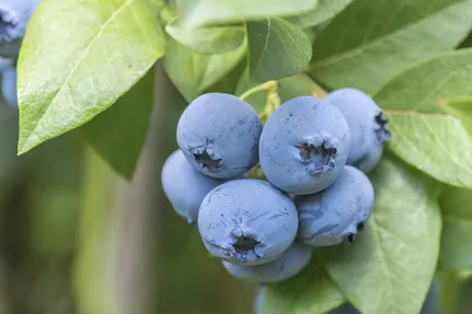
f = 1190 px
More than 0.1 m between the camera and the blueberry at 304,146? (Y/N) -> Y
